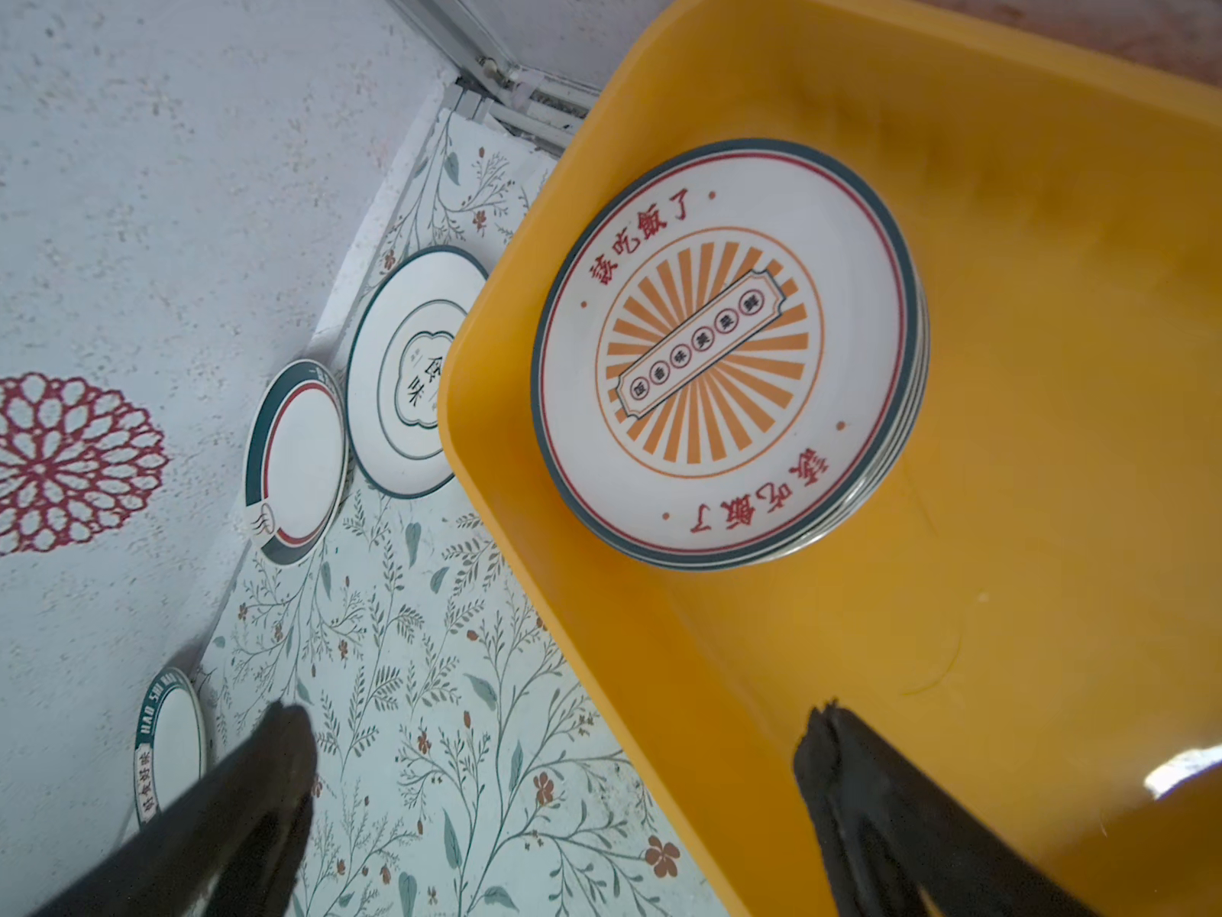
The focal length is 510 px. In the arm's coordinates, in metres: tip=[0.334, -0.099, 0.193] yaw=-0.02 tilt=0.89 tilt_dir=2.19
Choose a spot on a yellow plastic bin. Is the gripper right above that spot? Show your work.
Yellow plastic bin: at (1049, 609)
Going straight down, the gripper lands at: (788, 631)
Offset right in the image: about 0.091 m
Offset up in the image: about 0.012 m
Image right, in the arm's axes = (cos(yaw), sin(yaw)) = (cos(-0.02), sin(-0.02)) = (1.000, -0.020)
Image up, in the arm's axes = (-sin(yaw), cos(yaw)) = (0.020, 1.000)
Move = offset right * image right + offset up * image up = 0.091 * (1.000, -0.020) + 0.012 * (0.020, 1.000) = (0.091, 0.010) m
Goal = tip + move = (0.334, -0.099) + (0.091, 0.010) = (0.425, -0.089) m
Length of the move = sqrt(0.091^2 + 0.010^2) = 0.092 m
Lined up (within 0.02 m)? 0.092 >= 0.02, so no
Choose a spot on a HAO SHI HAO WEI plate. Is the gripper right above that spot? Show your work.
HAO SHI HAO WEI plate: at (734, 345)
Going straight down, the gripper lands at: (788, 631)
Offset right in the image: about -0.004 m
Offset up in the image: about 0.118 m
Image right, in the arm's axes = (cos(yaw), sin(yaw)) = (cos(-0.02), sin(-0.02)) = (1.000, -0.020)
Image up, in the arm's axes = (-sin(yaw), cos(yaw)) = (0.020, 1.000)
Move = offset right * image right + offset up * image up = -0.004 * (1.000, -0.020) + 0.118 * (0.020, 1.000) = (-0.002, 0.118) m
Goal = tip + move = (0.334, -0.099) + (-0.002, 0.118) = (0.332, 0.019) m
Length of the move = sqrt((-0.002)^2 + 0.118^2) = 0.118 m
Lined up (within 0.02 m)? 0.118 >= 0.02, so no
